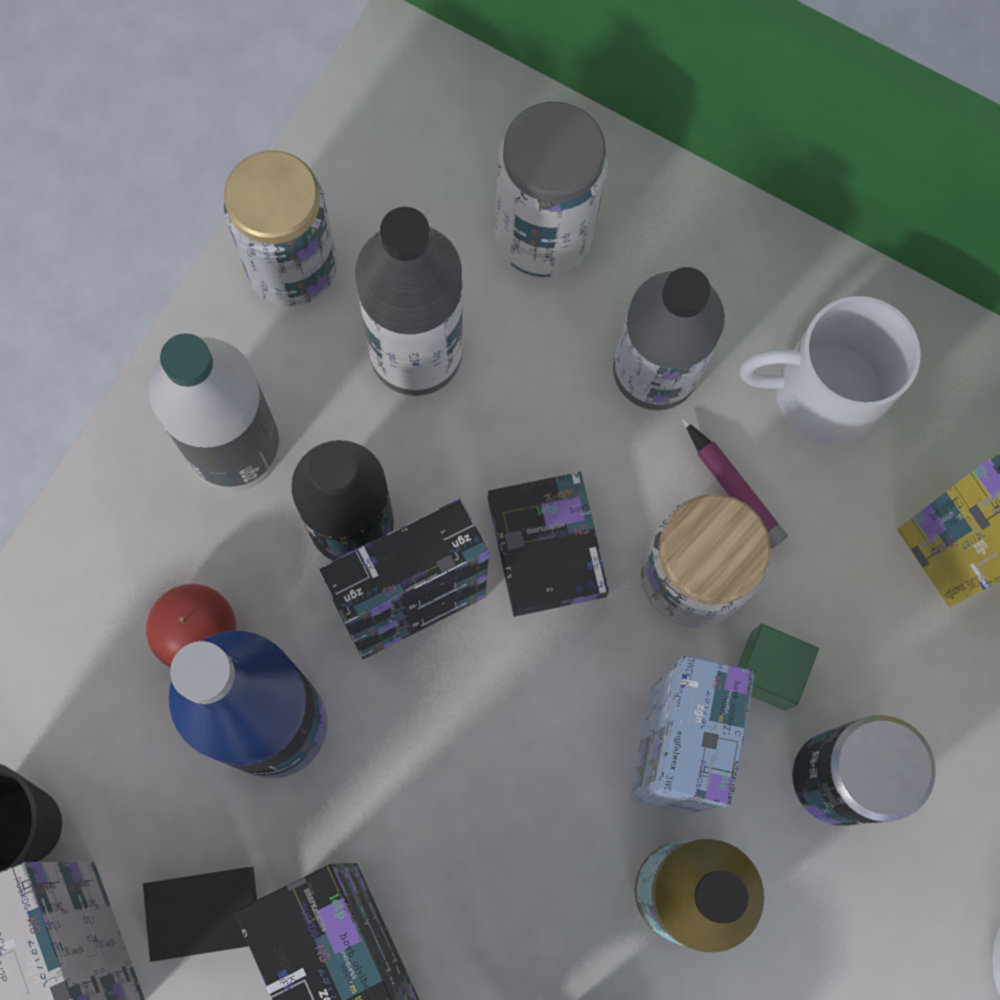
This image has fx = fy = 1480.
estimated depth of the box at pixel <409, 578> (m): 0.905
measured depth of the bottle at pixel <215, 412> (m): 0.936
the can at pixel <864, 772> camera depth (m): 0.927
